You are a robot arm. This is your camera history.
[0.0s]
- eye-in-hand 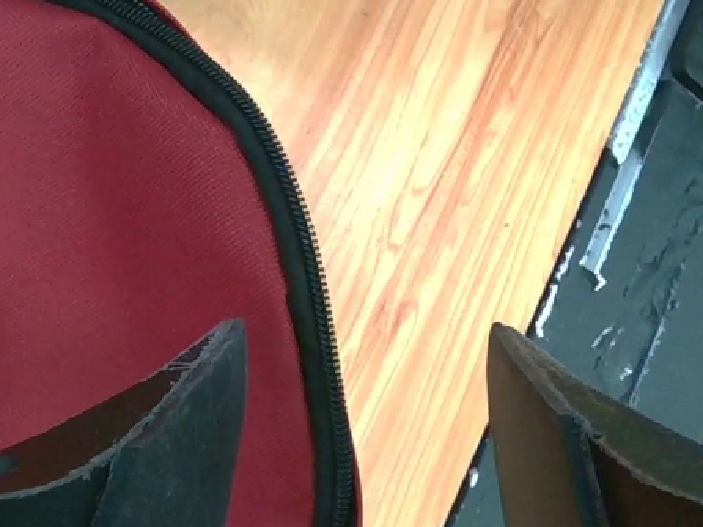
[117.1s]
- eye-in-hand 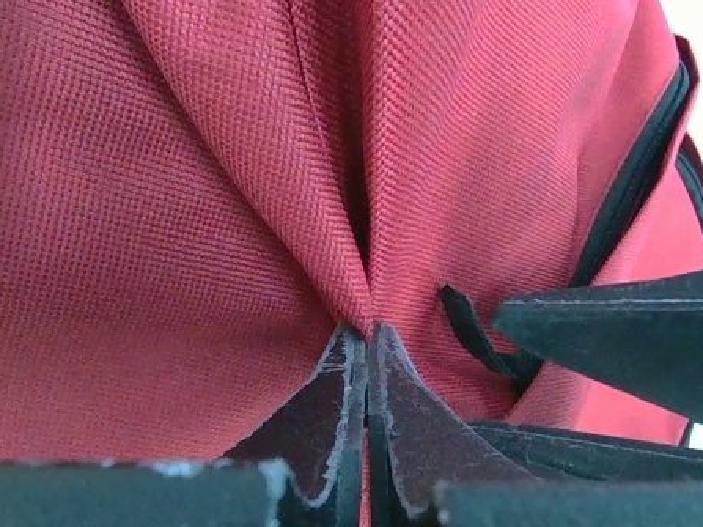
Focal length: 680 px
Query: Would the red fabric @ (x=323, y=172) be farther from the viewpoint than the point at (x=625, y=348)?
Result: nope
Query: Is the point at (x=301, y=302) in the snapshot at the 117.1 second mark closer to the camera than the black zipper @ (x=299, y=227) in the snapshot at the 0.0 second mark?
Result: yep
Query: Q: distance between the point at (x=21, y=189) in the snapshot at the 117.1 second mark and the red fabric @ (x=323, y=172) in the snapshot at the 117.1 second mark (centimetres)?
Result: 4.9
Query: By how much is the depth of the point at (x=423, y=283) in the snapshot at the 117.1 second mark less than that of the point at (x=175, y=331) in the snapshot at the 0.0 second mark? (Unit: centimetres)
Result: 4.0
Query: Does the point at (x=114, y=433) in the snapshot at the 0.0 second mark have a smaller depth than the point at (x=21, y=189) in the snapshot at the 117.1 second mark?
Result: yep
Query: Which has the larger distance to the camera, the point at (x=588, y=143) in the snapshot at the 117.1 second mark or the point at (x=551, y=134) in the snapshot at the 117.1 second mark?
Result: point at (x=588, y=143) in the snapshot at the 117.1 second mark
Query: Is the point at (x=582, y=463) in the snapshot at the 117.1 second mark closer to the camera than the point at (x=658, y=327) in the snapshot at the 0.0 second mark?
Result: yep
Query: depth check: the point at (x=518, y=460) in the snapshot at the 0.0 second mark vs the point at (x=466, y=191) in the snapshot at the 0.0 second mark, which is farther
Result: point at (x=466, y=191) in the snapshot at the 0.0 second mark
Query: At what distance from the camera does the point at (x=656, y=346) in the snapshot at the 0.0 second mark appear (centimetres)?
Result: 31.6
